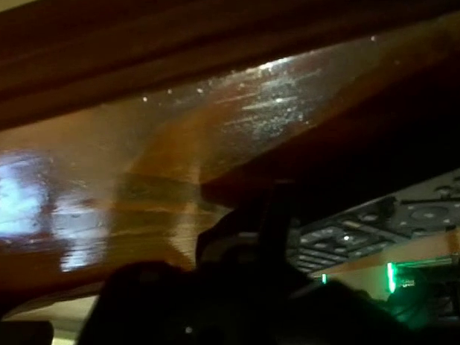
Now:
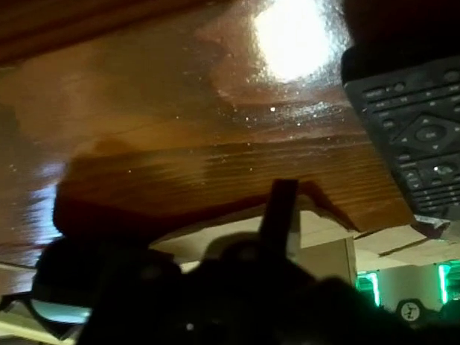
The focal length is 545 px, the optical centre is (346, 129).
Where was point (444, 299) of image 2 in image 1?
[392, 288]
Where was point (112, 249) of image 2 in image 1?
out of view
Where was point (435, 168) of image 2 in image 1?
hidden
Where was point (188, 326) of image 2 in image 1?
on the gripper
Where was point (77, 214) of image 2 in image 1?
out of view
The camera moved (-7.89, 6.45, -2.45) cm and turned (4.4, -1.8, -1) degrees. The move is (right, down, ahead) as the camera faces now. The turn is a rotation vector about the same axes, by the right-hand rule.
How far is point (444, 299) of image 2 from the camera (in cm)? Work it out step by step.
Same point in image 1: (392, 288)
Lens distortion: small
With the camera's turn undone = (392, 288) rotated by (-4.4, 1.8, 1) degrees = (407, 336)
Shift in x = 407 − 444 = -37 px
Pixels from centre = 407 − 346 = 61 px
Depth = (focal length × move right − pixels from centre × move ahead) ÷ shift = (545 × (-7.89) − 61 × (-2.45)) ÷ (-37) = (-4300.05 − (-149.45)) ÷ (-37) = -4150.6 ÷ (-37) = 112.2 cm
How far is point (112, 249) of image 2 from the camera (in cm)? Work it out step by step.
Same point in image 1: out of view, so can't triangulate
Estimated depth ≈ 37.1 cm
